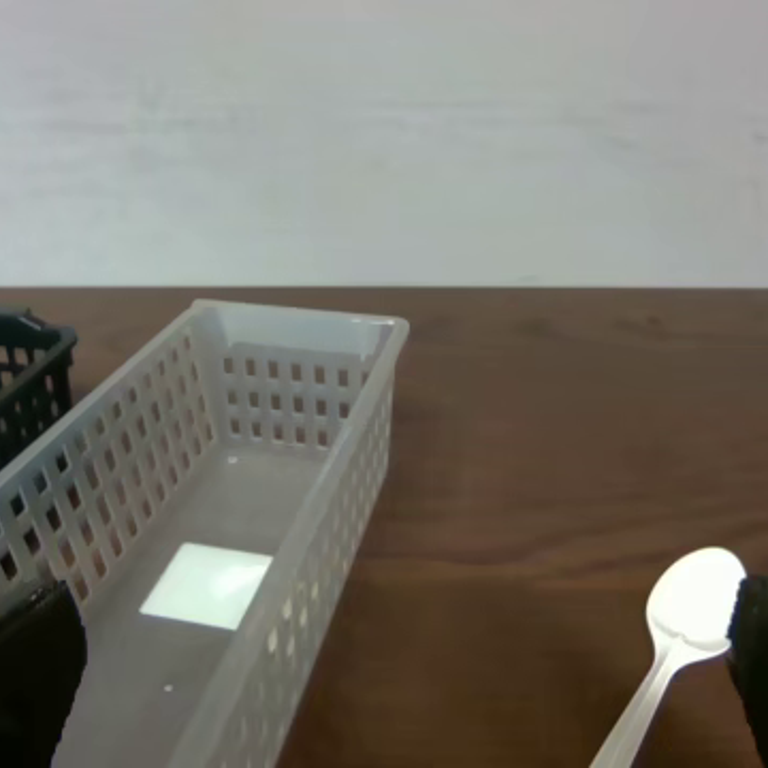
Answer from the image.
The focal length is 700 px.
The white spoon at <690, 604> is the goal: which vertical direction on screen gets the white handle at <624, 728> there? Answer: up
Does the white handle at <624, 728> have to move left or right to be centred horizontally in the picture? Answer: left
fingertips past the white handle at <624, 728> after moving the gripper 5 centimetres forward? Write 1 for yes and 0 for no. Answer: 0
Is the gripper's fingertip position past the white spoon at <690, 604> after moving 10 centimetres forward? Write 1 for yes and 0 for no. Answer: 0
